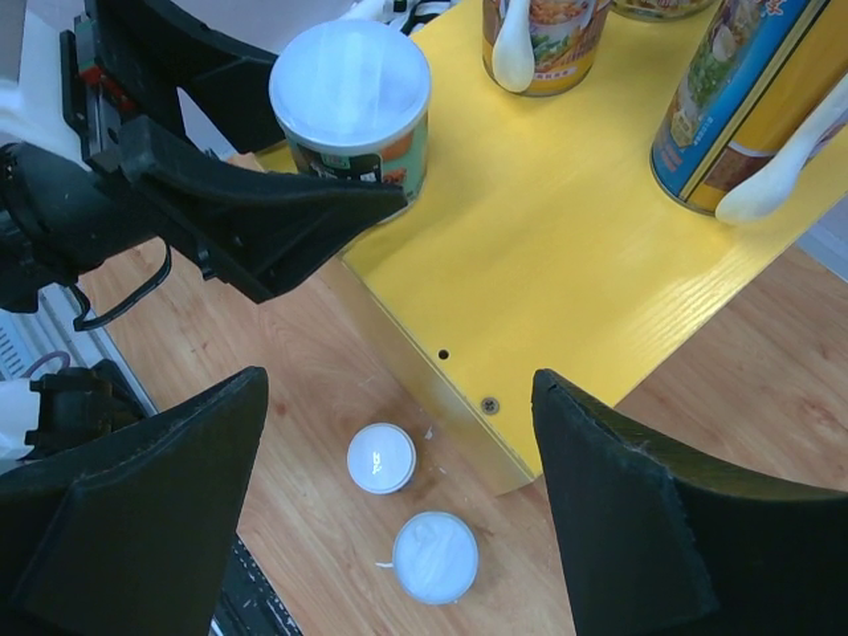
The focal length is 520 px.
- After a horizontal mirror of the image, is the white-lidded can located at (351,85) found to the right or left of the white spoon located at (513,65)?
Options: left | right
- right
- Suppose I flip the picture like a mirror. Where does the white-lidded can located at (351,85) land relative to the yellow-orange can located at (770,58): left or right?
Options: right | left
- right
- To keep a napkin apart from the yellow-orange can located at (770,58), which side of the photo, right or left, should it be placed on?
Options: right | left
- left
